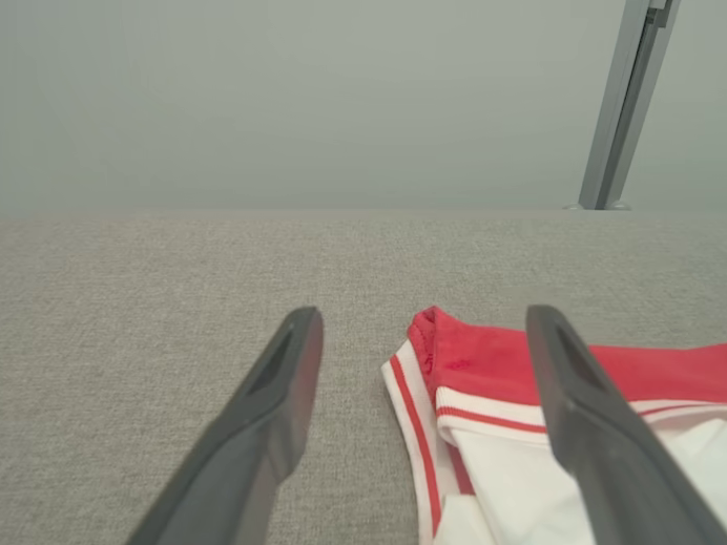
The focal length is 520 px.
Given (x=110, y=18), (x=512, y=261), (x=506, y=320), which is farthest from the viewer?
(x=110, y=18)

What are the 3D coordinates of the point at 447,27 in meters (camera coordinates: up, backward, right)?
(0.285, -0.589, 0.098)

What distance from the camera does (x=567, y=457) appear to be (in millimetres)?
78

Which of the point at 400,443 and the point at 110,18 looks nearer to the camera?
the point at 400,443

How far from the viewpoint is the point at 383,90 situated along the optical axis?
0.629 m

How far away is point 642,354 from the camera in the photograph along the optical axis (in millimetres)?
210

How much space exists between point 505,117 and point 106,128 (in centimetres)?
49.2

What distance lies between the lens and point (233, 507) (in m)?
0.068

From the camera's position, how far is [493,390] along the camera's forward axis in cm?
18.7

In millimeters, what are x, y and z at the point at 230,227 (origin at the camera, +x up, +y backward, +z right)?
(32, -379, -92)

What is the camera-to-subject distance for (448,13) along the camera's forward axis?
0.581 m

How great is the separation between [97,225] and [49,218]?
1.79 inches

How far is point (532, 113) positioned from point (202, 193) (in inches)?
17.38

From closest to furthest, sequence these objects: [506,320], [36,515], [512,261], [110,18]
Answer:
[36,515]
[506,320]
[512,261]
[110,18]

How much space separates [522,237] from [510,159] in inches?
13.95

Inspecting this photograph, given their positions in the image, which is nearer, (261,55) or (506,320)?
(506,320)

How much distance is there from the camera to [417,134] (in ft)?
2.152

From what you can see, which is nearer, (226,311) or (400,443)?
(400,443)

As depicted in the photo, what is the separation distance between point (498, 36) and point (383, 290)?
1.461ft

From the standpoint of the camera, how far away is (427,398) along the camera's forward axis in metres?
0.204

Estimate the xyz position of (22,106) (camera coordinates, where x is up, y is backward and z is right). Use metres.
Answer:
(0.195, -0.651, -0.398)

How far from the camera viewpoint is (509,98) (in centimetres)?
62.7

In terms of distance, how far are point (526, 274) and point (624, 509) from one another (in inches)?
9.76
